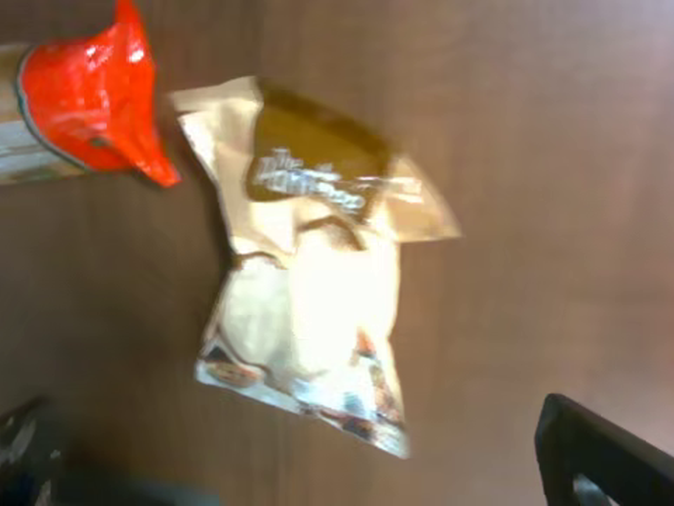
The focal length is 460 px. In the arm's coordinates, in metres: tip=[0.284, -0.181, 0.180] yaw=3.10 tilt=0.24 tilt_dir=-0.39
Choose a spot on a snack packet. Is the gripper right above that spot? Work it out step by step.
Snack packet: pixel (329, 197)
Going straight down, the gripper lands at: (369, 230)
Offset right in the picture ≈ -0.019 m
Offset up in the picture ≈ 0.017 m
Picture right, in the arm's axes = (cos(yaw), sin(yaw)) = (cos(3.10), sin(3.10)) = (-0.999, 0.042)
Picture up, in the arm's axes = (-sin(yaw), cos(yaw)) = (-0.042, -0.999)
Move = offset right × picture right + offset up × picture up = -0.019 × (-0.999, 0.042) + 0.017 × (-0.042, -0.999) = (0.018, -0.018) m
Target = tip + move = (0.284, -0.181) + (0.018, -0.018) = (0.302, -0.199) m
Length of the move = √(0.018² + (-0.018)²) = 0.025 m
Lined up (within 0.02 m)? 0.025 ≥ 0.02, so no
